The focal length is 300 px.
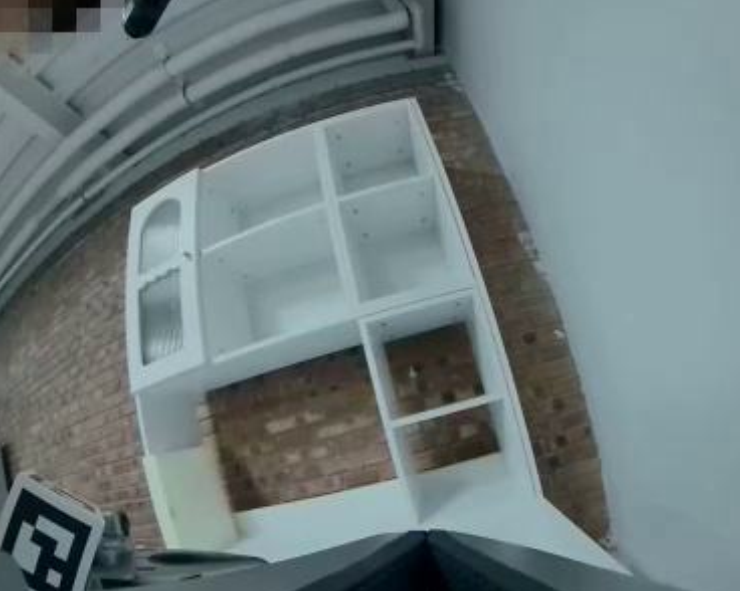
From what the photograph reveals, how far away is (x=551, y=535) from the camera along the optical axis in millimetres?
320

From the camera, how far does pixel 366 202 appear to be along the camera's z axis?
2.721 ft

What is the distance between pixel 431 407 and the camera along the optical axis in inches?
33.88

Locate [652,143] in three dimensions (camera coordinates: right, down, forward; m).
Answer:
(0.453, -0.299, 0.381)

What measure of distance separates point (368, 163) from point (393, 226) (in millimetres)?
301

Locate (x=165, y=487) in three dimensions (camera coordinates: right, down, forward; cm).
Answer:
(-55.7, 44.8, 64.0)

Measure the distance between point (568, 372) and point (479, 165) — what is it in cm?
83.8

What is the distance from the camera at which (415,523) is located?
512 millimetres

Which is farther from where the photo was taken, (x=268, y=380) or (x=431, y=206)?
(x=268, y=380)

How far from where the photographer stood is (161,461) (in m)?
0.671

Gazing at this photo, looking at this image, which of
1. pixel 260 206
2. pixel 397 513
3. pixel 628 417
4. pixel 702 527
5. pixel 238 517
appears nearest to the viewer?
pixel 702 527

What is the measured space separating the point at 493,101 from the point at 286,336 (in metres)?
1.062

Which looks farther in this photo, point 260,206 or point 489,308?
point 260,206

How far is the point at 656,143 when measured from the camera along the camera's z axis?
1.220 feet

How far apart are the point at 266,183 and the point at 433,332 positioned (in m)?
0.766

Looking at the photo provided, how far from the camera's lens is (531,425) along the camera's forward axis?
774mm

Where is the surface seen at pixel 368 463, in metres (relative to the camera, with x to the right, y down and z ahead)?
(-0.020, 0.510, 0.847)

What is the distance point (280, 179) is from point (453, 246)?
2.164 feet

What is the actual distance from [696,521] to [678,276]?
512 mm

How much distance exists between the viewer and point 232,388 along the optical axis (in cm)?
102.6

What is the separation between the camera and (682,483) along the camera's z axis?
0.330m

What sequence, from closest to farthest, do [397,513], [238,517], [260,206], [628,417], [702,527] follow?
[702,527], [628,417], [397,513], [238,517], [260,206]

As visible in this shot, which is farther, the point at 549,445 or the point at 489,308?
the point at 549,445
